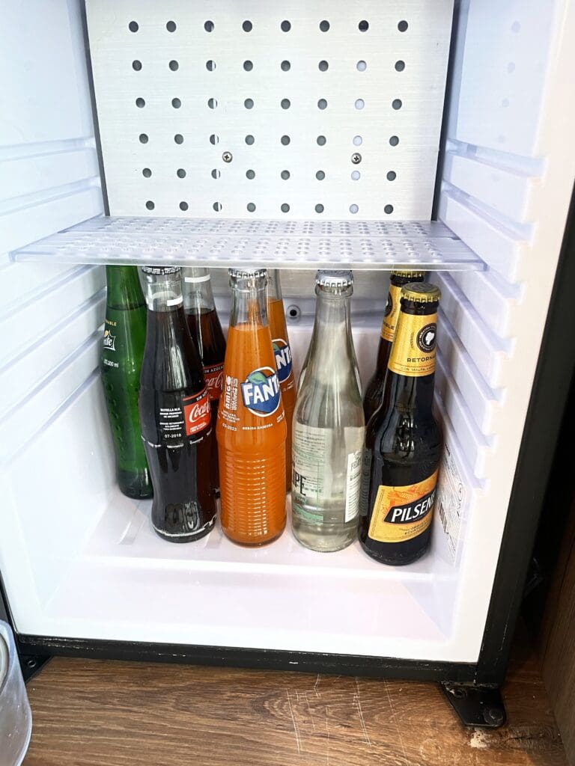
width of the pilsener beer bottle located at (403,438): 5.8 cm.
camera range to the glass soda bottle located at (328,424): 67.5 cm.
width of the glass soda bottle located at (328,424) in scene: 5.7 cm.
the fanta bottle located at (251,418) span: 22.1 cm.
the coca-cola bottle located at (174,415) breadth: 5.6 cm.
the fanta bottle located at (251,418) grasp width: 5.2 cm.
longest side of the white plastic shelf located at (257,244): 34.0 cm.
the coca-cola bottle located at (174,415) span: 22.2 cm.
